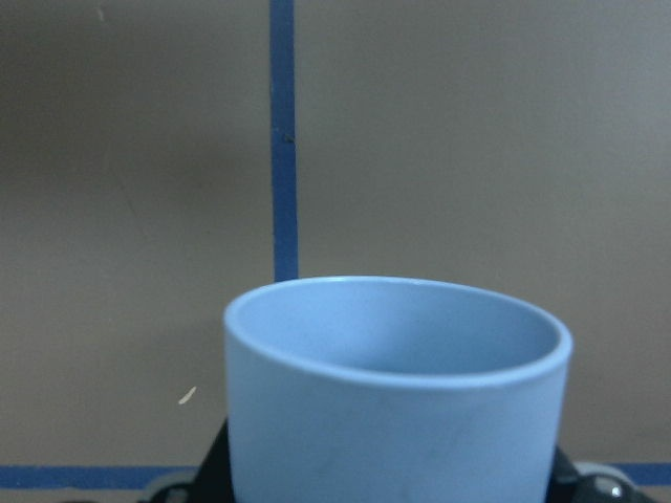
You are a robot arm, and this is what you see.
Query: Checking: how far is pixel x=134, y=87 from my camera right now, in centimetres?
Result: Estimated at 19.7 cm.
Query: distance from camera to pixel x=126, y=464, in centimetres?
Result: The camera is 19.9 cm from pixel x=126, y=464.
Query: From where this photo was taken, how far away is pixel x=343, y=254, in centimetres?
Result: Pixel x=343, y=254 sits about 20.0 cm away.
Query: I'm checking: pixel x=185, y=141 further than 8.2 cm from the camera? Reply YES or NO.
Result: YES
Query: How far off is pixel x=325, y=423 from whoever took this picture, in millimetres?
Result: Pixel x=325, y=423 sits about 88 mm away.
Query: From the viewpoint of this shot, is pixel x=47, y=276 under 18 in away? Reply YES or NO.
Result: YES
